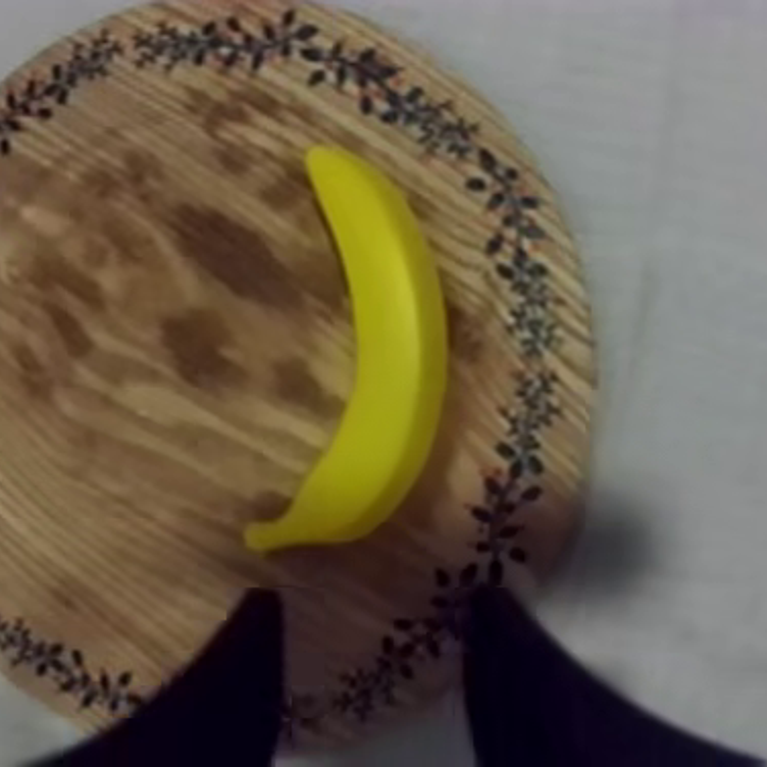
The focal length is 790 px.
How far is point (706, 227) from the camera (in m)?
0.29
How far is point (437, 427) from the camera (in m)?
0.30
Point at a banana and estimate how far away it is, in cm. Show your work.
Location: (368, 468)
Edge pixels: (332, 541), (390, 182)
Size in the image = sqrt((390 - 332)^2 + (541 - 182)^2) = 364 px
Actual size: about 13.8 cm
Distance = focal length * actual size / size in the image = 790 * 13.8 / 364 = 30.0 cm
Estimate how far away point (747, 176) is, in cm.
28.3
